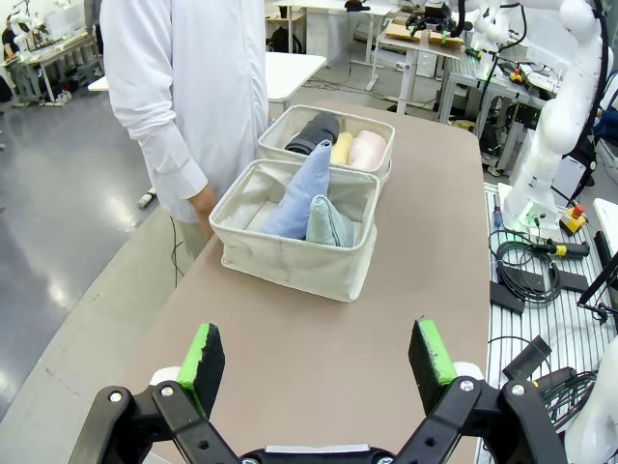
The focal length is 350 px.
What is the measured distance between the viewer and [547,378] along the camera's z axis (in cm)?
61.2

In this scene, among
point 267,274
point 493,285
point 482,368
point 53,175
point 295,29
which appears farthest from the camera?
point 295,29

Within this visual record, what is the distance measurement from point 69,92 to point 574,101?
511.4 centimetres

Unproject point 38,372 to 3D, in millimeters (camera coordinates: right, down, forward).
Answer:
(-1355, 681, 1279)

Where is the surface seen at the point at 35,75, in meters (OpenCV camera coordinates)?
(-3.780, -2.228, 3.383)

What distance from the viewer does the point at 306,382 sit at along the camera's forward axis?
0.53m

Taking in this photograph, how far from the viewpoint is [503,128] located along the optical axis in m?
2.41

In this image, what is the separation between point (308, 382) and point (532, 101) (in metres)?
2.13

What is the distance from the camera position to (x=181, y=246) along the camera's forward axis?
1893 millimetres

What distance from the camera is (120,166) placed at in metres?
2.47

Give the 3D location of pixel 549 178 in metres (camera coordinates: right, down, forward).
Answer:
(0.724, -0.175, 0.862)

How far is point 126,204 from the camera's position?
2.16 metres

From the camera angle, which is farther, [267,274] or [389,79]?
[389,79]

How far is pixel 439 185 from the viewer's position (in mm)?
880

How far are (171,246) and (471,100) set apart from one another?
2490mm

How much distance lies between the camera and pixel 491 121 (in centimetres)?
246.5

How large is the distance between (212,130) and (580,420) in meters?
0.91

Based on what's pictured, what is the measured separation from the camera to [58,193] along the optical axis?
2.25m

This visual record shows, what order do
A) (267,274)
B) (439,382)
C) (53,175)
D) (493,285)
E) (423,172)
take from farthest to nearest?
(53,175) > (423,172) > (493,285) > (267,274) > (439,382)

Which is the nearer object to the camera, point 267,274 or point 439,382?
point 439,382

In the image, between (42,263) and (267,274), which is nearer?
(267,274)

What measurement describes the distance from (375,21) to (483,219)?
390.3 centimetres

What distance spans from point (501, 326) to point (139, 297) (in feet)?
5.31
